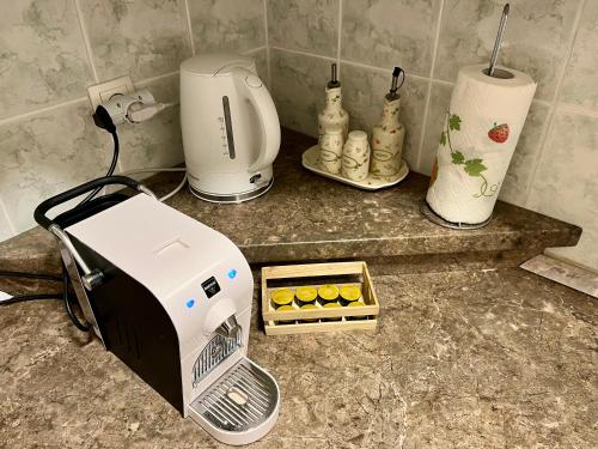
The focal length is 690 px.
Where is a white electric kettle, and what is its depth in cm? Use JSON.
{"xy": [227, 128], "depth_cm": 107.7}
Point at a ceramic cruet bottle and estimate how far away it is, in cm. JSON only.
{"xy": [389, 133], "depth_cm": 115.2}
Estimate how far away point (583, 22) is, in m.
0.966
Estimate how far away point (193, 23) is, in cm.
118.0
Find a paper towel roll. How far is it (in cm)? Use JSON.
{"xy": [478, 143], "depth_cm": 100.5}
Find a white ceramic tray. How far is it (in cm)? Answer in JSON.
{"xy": [361, 184], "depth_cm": 118.2}
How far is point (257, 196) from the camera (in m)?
1.178
